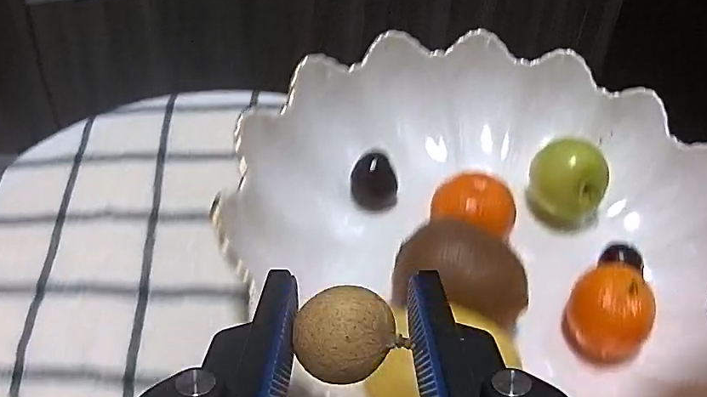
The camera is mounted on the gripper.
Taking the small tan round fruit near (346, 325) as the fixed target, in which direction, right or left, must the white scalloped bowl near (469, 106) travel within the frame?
left
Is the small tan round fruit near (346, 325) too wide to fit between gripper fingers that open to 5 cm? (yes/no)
no
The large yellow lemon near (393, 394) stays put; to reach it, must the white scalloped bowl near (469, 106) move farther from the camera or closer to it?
closer
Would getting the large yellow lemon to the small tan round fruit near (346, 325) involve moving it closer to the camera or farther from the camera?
closer
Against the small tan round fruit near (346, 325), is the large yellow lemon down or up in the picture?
down
